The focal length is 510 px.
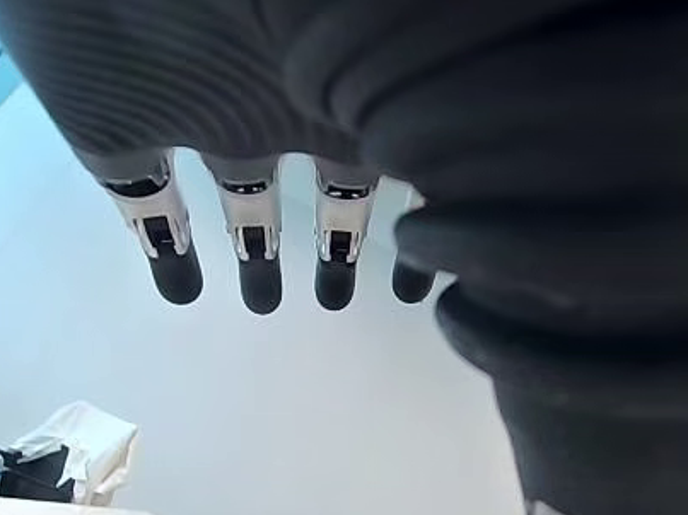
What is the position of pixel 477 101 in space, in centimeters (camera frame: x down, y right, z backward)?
(-1.7, 1.4, -5.8)

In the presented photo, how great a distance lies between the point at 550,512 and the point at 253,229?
13.4 cm

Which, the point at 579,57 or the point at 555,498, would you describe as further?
the point at 555,498

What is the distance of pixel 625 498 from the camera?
70mm

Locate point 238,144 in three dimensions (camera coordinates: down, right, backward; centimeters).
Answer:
(-2.0, -1.9, -9.8)

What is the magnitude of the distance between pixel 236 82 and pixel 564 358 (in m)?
0.060

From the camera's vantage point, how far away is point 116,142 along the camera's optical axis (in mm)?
103

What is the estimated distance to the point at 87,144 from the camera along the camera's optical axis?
0.106 meters

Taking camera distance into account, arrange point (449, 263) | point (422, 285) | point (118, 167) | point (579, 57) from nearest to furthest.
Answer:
point (579, 57)
point (449, 263)
point (118, 167)
point (422, 285)

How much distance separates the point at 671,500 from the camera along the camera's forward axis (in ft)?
0.220

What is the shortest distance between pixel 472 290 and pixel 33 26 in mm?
74

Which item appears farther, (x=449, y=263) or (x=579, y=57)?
(x=449, y=263)

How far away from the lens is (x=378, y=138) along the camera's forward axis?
7.6cm

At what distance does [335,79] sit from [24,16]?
0.154ft

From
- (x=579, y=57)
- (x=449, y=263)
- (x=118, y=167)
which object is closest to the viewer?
(x=579, y=57)

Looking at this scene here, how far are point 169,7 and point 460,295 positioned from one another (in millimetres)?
54

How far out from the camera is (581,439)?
0.218 ft

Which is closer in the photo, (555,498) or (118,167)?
(555,498)

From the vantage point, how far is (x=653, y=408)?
5.8 cm

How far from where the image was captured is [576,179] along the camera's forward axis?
5.7 cm

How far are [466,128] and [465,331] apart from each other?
0.102ft

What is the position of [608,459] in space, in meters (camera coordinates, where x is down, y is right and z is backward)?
(0.027, 0.036, -0.066)

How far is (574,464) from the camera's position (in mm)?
70
